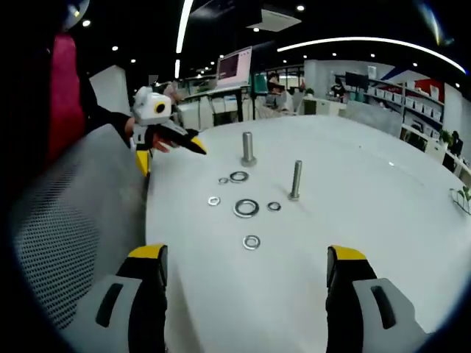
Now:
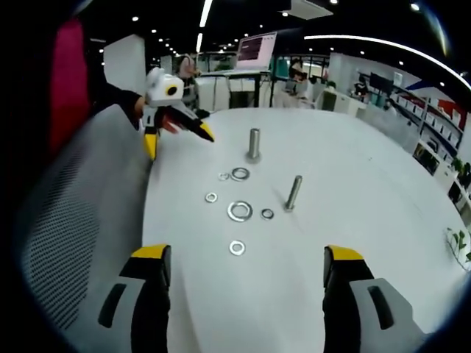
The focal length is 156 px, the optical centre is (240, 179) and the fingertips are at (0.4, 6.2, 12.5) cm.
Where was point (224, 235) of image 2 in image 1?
[233, 232]
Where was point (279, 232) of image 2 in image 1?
[289, 221]
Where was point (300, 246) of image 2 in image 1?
[313, 229]
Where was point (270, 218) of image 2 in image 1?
[278, 210]
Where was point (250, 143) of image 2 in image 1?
[244, 148]
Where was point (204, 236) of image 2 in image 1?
[214, 236]
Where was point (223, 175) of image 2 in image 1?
[221, 180]
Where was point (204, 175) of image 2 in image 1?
[202, 182]
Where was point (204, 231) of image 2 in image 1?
[212, 232]
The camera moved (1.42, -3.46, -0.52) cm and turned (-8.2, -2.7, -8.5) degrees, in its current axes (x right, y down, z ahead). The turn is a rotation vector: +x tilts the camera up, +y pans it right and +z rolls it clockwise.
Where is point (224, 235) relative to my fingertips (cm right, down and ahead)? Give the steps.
Match in image 1: (233, 232)
Lens distortion: small
Without the rotation = (233, 232) rotated by (8.2, 2.7, 8.5) degrees = (235, 207)
Disparity in y = 207 − 235 = -28 px
Pixels from centre = 207 − 179 = 28 px
Depth = (focal length × move down − pixels from centre × move ahead) ÷ disparity = (156 × (-3.46) − 28 × (-0.52)) ÷ (-28) = (-539.76 − (-14.56)) ÷ (-28) = -525.2 ÷ (-28) = 18.8 cm
Right of the camera ≈ -2.1 cm
Down from the camera ≈ 7.1 cm
Offset = (right, down, depth) − fingertips = (-2.1, 7.1, 18.8) − (0.4, 6.2, 12.5) = (-2.5, 0.9, 6.3) cm
Between the fingers? no
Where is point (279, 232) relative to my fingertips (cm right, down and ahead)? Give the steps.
Match in image 1: (289, 221)
Lens distortion: small
Without the rotation = (289, 221) rotated by (8.2, 2.7, 8.5) degrees = (290, 205)
Disparity in y = 205 − 232 = -27 px
Pixels from centre = 205 − 179 = 26 px
Depth = (focal length × move down − pixels from centre × move ahead) ÷ disparity = (156 × (-3.46) − 26 × (-0.52)) ÷ (-27) = (-539.76 − (-13.52)) ÷ (-27) = -526.24 ÷ (-27) = 19.5 cm
Right of the camera ≈ 5.1 cm
Down from the camera ≈ 7.1 cm
Offset = (right, down, depth) − fingertips = (5.1, 7.1, 19.5) − (0.4, 6.2, 12.5) = (4.7, 0.9, 7.0) cm
Between the fingers? no
